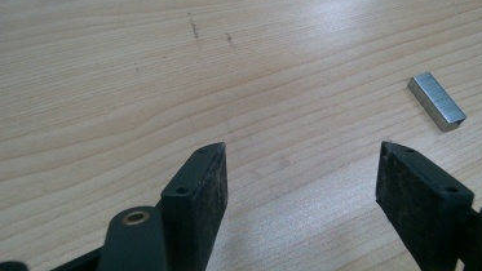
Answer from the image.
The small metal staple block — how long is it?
Approximately 3.8 centimeters.

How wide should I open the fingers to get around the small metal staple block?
Approximately 1.4 centimeters.

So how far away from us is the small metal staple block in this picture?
Approximately 15.5 centimeters.

